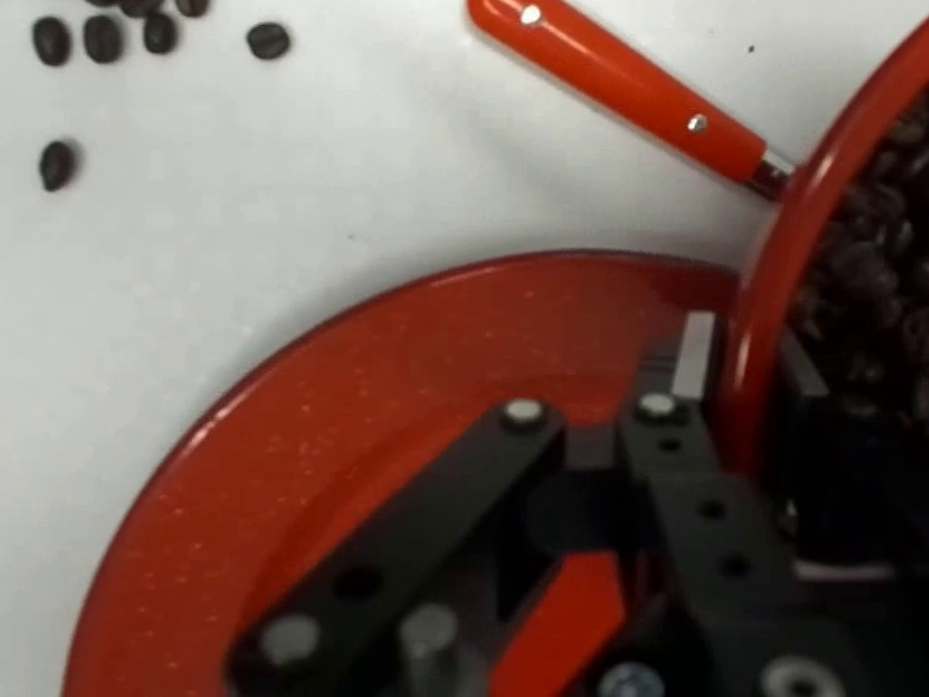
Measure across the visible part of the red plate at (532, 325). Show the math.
True span ≈ 16.2 cm
Edges: (70, 652), (627, 254)
Span in pixels = √((627 - 70)² + (652 - 254)²) = 685 px
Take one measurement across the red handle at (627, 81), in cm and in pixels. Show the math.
True span ≈ 1.5 cm
Edges: (610, 108), (644, 57)
Span in pixels = √((644 - 610)² + (108 - 57)²) = 61 px
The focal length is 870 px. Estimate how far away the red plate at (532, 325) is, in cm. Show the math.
Depth = focal length × true span / span in pixels = 870 × 16.2 / 685 = 20.6 cm
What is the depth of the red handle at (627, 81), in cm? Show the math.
Depth = focal length × true span / span in pixels = 870 × 1.5 / 61 = 21.4 cm
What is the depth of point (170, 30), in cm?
20.7
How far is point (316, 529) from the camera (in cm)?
22.5
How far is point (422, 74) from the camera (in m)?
0.221
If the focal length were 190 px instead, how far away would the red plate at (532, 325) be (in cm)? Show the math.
Depth = focal length × true span / span in pixels = 190 × 16.2 / 685 = 4.5 cm
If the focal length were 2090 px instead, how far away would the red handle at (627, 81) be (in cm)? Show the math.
Depth = focal length × true span / span in pixels = 2090 × 1.5 / 61 = 51.4 cm
